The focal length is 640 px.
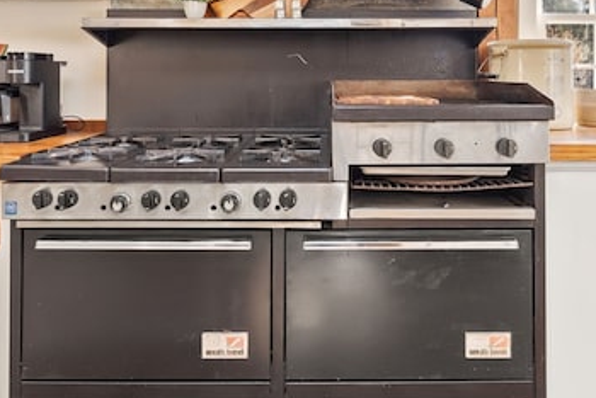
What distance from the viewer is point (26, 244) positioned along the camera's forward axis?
1.79 metres

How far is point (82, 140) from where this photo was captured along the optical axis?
2241 millimetres

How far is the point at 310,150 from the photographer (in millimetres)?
2049

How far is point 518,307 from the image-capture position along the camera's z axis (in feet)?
6.01

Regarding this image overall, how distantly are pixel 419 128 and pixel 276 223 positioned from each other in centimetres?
48

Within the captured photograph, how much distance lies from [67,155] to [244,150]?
522 millimetres

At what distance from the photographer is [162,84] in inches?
96.4

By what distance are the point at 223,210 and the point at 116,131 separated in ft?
3.00

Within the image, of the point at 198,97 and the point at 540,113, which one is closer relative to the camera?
the point at 540,113

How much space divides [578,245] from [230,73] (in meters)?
1.37

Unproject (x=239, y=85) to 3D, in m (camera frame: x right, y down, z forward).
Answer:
(-0.23, -0.44, 2.45)

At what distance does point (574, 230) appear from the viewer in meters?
1.86

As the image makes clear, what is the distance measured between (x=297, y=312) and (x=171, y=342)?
0.36 m

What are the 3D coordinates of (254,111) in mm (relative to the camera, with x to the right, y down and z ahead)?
(-167, -341, 2455)

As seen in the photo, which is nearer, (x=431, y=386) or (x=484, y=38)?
(x=431, y=386)

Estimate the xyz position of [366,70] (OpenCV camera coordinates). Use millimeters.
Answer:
(266, -497, 2427)

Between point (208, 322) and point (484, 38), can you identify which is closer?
point (208, 322)

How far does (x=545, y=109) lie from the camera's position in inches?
69.2

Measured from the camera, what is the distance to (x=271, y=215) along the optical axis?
69.2 inches

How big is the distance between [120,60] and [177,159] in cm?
82

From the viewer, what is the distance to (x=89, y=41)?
2.49 metres
